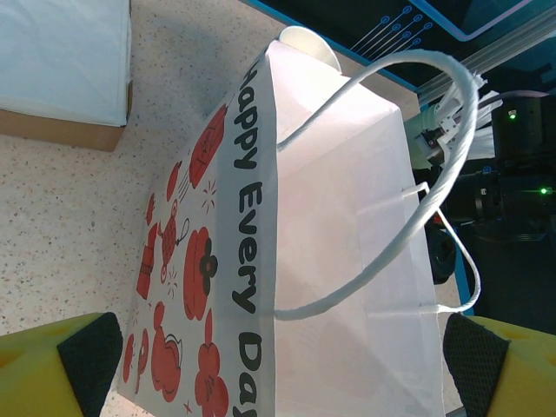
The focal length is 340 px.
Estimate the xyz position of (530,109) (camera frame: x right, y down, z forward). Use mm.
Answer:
(262, -102, 347)

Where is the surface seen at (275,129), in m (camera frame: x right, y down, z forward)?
(-0.001, -0.035, 0.152)

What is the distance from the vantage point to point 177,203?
23.9 cm

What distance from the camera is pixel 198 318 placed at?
172 mm

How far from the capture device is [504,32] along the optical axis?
2.397 feet

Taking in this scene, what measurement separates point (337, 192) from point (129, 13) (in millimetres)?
309

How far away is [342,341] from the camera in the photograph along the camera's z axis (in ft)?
0.816

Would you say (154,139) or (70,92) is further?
(154,139)

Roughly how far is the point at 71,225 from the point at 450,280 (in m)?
0.705

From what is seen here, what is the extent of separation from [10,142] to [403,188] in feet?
1.179

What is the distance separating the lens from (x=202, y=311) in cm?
16.9

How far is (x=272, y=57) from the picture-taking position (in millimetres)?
190

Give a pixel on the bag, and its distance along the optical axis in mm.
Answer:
(347, 261), 267 mm

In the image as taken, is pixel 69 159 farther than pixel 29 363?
Yes

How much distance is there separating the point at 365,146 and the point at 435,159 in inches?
9.00

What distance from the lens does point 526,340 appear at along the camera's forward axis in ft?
0.235

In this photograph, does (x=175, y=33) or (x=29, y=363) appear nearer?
(x=29, y=363)

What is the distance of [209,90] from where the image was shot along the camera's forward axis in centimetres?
47.9
